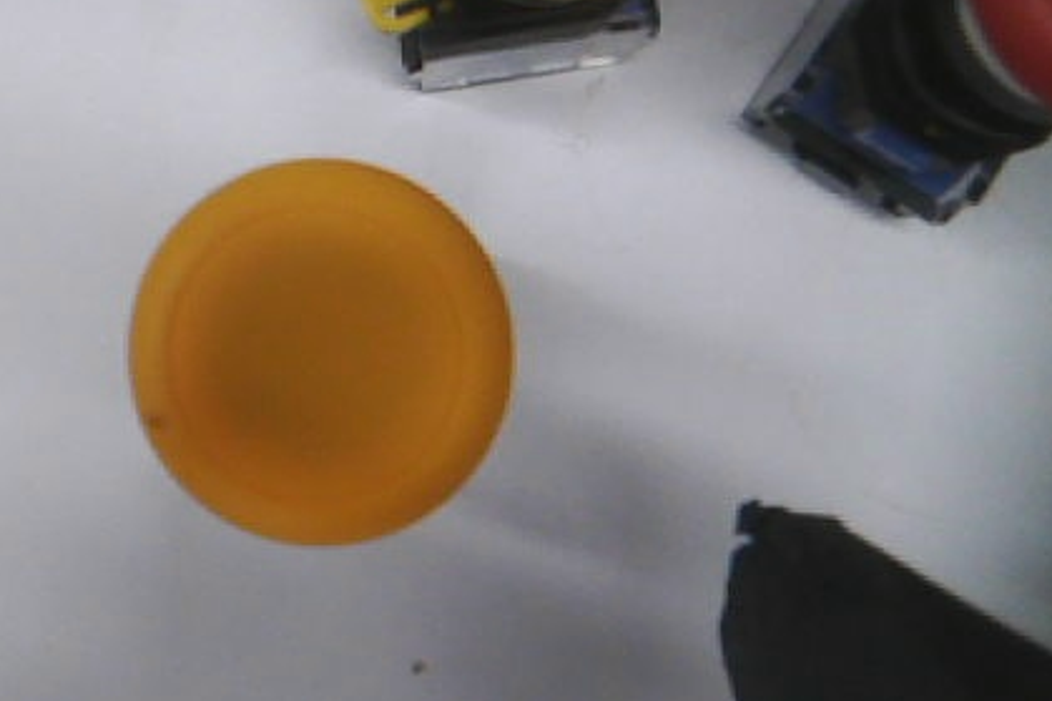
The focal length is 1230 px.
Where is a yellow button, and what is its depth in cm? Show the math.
Location: (322, 350)
Endpoints: (321, 159), (321, 541)
Size in pixels = 541 - 159 = 382 px
Actual size ~ 3.7 cm
Distance from the camera = focal length * actual size / size in pixels = 1230 * 3.7 / 382 = 11.9 cm
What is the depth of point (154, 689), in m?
0.196
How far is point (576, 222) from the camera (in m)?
0.193
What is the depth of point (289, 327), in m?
0.120
